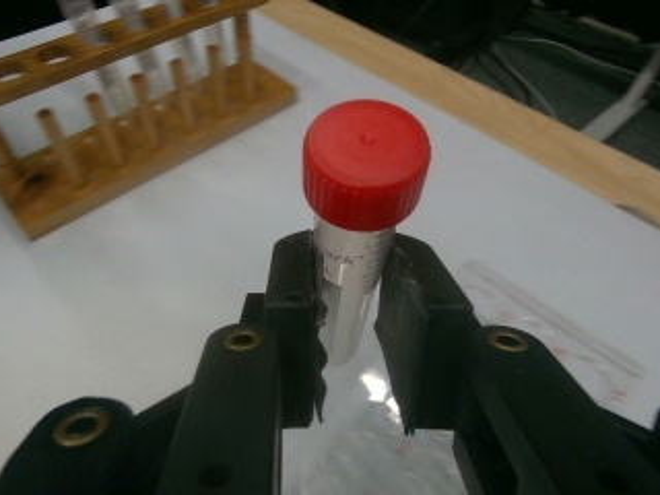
The range from the camera to the point at column 632, row 108 is 145 centimeters.
In this image, the depth of the point at column 370, row 438 is roughly 22 centimeters.
The point at column 603, row 333 appears at a camera distance of 27 centimeters.
Relative to the camera, the point at column 463, row 347 sits at a depth of 8 centimeters.
Of the point at column 289, row 262 and the point at column 295, row 186, the one in front from the camera's view is the point at column 289, row 262.
Going straight from the point at column 289, row 262 to the point at column 295, row 186 covers 25 centimeters.
The point at column 227, row 246 appears at a camera distance of 29 centimeters.
The distance of the point at column 227, row 246 from the point at column 370, row 438 is about 15 centimeters.
